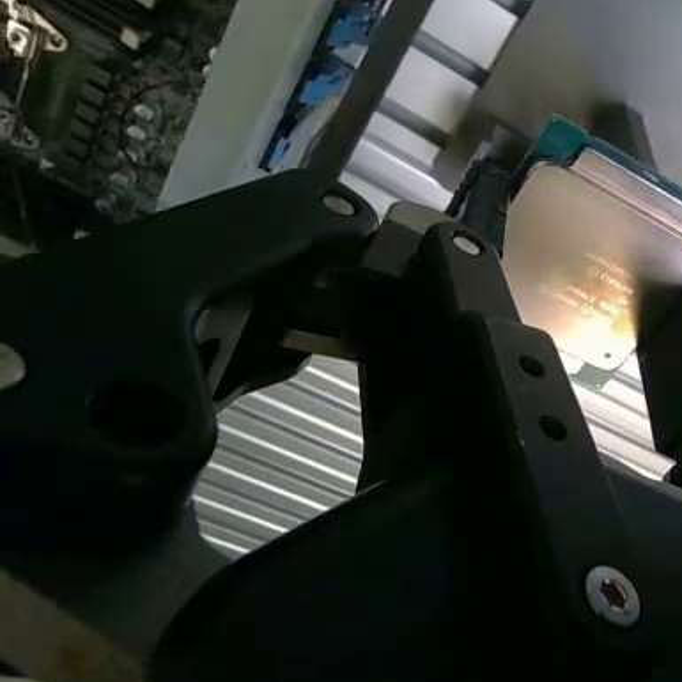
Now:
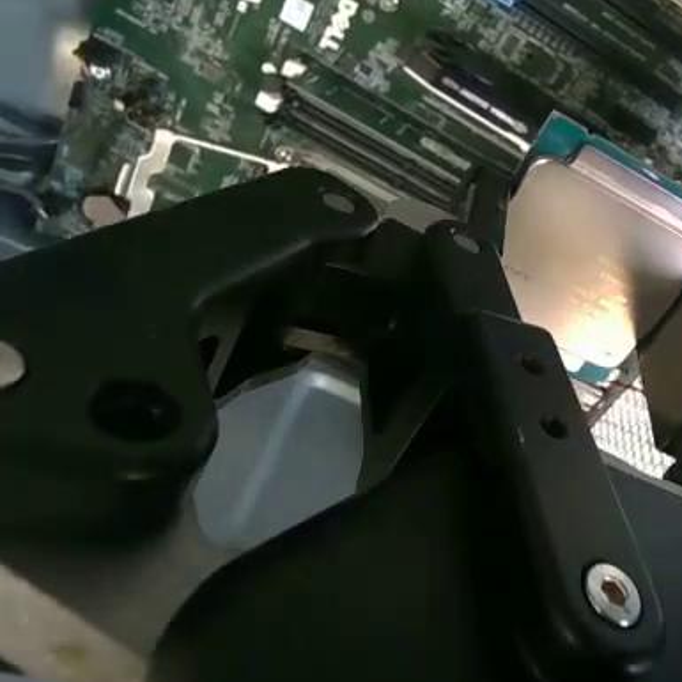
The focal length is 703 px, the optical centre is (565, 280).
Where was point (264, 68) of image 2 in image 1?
out of view
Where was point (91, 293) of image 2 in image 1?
on the gripper
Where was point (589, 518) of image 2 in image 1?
on the gripper
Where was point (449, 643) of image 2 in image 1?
on the gripper
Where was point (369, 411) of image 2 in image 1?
on the gripper
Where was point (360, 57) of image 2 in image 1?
out of view
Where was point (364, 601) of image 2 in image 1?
on the gripper
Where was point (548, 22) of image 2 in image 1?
out of view
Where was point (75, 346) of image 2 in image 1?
on the gripper
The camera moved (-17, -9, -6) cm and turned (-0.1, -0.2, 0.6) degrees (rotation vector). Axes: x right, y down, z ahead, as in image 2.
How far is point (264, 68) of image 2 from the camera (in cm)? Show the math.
Same point in image 1: out of view, so can't triangulate
Depth: about 32.1 cm
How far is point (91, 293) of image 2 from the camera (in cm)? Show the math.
Same point in image 1: it moves with the camera, so can't triangulate
Depth: about 7.0 cm
